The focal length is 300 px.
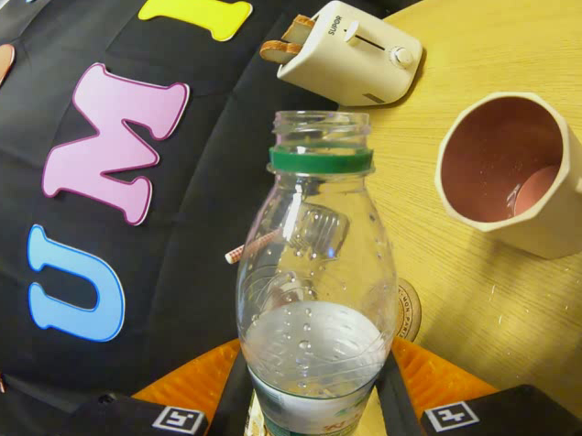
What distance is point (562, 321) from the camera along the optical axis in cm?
12.6

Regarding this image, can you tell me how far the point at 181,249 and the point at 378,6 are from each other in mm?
1028

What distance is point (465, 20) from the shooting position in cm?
29.8

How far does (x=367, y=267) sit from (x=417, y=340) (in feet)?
0.695

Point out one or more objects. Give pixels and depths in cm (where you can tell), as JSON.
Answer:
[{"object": "cream mug", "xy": [521, 173], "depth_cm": 17.2}, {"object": "wooden table", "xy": [550, 22]}, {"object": "clear plastic bottle", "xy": [315, 278]}, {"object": "cream toaster", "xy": [356, 54], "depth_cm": 34.4}, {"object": "round coaster", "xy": [408, 309], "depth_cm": 26.7}]

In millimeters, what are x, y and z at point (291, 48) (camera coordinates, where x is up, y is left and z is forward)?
(297, 6, 390)

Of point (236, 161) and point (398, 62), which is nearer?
point (398, 62)

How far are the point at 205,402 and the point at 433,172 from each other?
0.319 m

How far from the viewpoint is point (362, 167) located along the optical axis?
0.288 ft

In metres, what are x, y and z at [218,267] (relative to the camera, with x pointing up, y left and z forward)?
(-0.134, 0.172, 0.687)

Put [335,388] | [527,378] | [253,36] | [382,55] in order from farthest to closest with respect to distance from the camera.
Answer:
[253,36] > [382,55] > [527,378] > [335,388]

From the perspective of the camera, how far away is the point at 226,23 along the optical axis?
613 mm

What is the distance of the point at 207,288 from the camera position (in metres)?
0.689

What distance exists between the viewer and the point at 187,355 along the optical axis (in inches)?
27.97

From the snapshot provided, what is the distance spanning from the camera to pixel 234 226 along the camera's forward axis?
68.1 cm

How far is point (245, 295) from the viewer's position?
0.099 m

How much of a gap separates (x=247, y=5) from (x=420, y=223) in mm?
792

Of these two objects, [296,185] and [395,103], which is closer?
[296,185]
